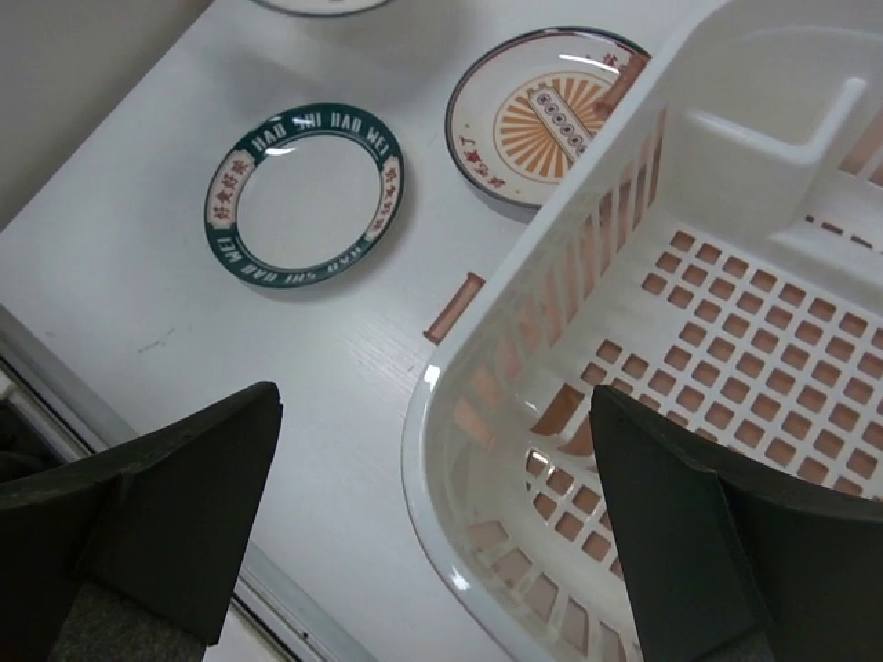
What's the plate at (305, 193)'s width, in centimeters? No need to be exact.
20 centimeters
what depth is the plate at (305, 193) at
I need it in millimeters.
517 millimeters
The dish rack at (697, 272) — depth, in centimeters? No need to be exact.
42 centimeters
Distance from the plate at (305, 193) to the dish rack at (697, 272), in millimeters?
355 millimeters
